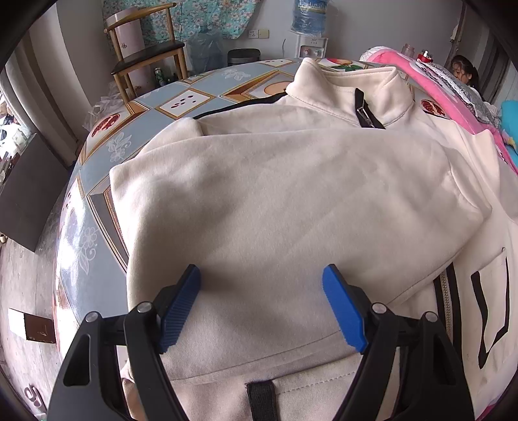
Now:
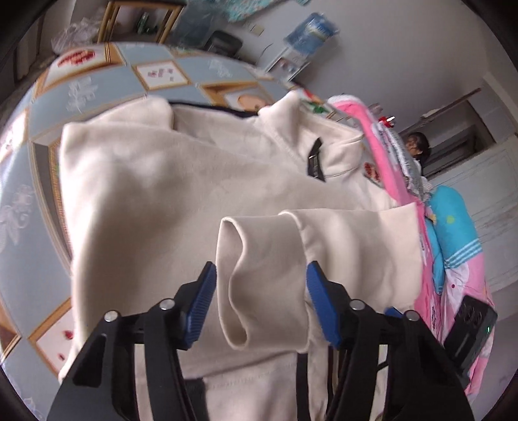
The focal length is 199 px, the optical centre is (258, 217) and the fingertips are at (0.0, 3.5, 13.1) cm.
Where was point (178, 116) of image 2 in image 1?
[206, 124]
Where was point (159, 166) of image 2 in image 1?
[197, 169]
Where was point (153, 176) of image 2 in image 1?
[193, 179]
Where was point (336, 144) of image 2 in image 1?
[378, 89]
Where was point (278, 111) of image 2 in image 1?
[301, 81]
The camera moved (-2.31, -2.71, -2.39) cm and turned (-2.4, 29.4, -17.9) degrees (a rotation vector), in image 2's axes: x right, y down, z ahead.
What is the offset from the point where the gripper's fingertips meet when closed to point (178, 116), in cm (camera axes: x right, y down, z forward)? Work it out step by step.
In image 1: (206, 124)
Lens distortion: too large to triangulate
Depth ≈ 14.4 cm
Right of the camera ≈ -6.9 cm
Down from the camera ≈ -8.6 cm
Offset = (right, down, depth) - fingertips = (-6.9, -8.6, 14.4) - (0.0, 3.5, 13.1) = (-6.9, -12.1, 1.3) cm
Would the fingertips close on that exact spot? no
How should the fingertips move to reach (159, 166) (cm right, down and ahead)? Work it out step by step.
In image 1: (197, 169)
Lens distortion: too large to triangulate
Depth ≈ 12.7 cm
Right of the camera ≈ -7.2 cm
Down from the camera ≈ -3.7 cm
Offset = (right, down, depth) - fingertips = (-7.2, -3.7, 12.7) - (0.0, 3.5, 13.1) = (-7.2, -7.2, -0.4) cm
Would the fingertips close on that exact spot? no
